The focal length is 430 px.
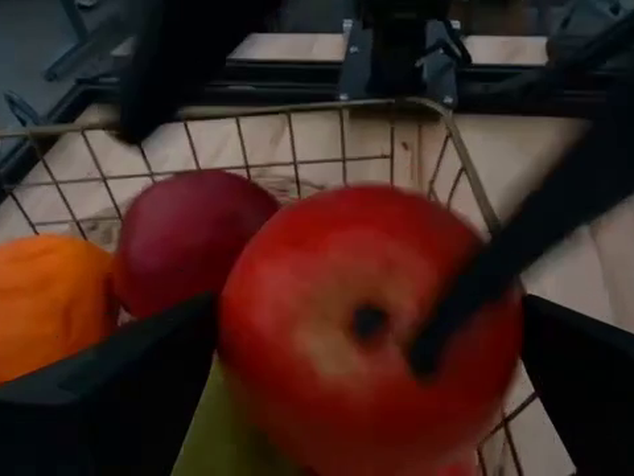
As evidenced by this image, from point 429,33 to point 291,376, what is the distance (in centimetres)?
47.2

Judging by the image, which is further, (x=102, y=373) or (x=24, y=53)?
(x=24, y=53)

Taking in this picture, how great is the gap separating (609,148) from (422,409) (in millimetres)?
53

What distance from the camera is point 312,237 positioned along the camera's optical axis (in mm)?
88

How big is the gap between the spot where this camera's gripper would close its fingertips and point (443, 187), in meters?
0.304

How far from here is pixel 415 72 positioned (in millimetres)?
443

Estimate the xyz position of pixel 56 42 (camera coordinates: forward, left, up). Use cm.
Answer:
(283.7, 169.5, 126.7)

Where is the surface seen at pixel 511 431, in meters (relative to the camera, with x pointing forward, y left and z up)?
(0.246, -0.115, -0.115)

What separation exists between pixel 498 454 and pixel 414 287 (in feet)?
0.678

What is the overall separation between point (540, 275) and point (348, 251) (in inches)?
11.29

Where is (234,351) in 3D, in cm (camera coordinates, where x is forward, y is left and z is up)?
(9.1, 1.7, -2.4)

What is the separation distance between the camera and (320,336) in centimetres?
8.1

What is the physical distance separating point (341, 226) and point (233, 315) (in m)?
0.030

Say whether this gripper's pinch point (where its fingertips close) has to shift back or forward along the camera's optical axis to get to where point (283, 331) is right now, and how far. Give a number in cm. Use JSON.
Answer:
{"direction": "back", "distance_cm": 2.6}

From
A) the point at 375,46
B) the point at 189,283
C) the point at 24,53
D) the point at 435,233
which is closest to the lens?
the point at 435,233

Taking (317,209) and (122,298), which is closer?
(317,209)

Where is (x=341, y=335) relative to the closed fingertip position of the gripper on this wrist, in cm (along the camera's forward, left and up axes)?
(-2.9, 1.0, 0.2)

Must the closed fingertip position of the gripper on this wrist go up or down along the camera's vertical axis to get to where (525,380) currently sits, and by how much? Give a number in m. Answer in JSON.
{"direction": "down", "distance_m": 0.071}

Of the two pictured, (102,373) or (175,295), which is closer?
(102,373)

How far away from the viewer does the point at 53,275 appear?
0.199m

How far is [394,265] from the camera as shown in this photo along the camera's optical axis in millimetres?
83

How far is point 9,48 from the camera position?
9.257 ft

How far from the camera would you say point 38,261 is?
0.663ft

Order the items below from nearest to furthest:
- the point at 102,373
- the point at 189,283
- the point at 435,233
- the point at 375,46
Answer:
the point at 102,373 < the point at 435,233 < the point at 189,283 < the point at 375,46

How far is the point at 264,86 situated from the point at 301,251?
45.9 centimetres

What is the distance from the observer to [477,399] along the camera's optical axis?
0.080 meters

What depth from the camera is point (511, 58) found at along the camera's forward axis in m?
0.530
